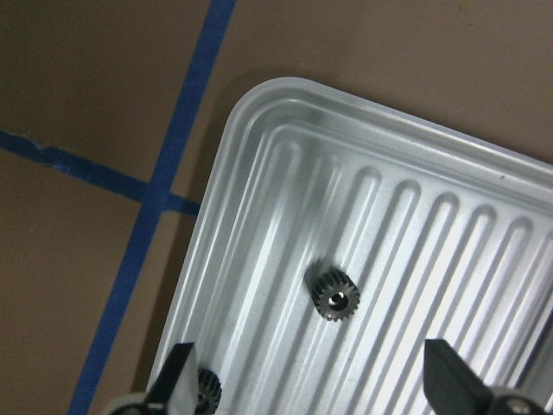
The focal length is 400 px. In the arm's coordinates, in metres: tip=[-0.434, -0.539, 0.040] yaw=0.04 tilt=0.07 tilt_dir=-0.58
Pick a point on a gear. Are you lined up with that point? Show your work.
Gear: at (334, 294)
Spot straight below the gripper: (297, 309)
Gap right in the image ≈ 0.017 m
Gap up in the image ≈ 0.010 m
Image right, in the arm's axes = (cos(yaw), sin(yaw)) = (cos(0.04), sin(0.04)) = (0.999, 0.040)
Image up, in the arm's axes = (-sin(yaw), cos(yaw)) = (-0.040, 0.999)
Move = gap right × image right + gap up × image up = 0.017 × (0.999, 0.040) + 0.010 × (-0.040, 0.999) = (0.017, 0.011) m
Target = tip + move = (-0.434, -0.539) + (0.017, 0.011) = (-0.417, -0.528) m
Distance to move = √(0.017² + 0.011²) = 0.02025 m
Lined up (within 0.02 m)? 0.02025 ≥ 0.02, so no
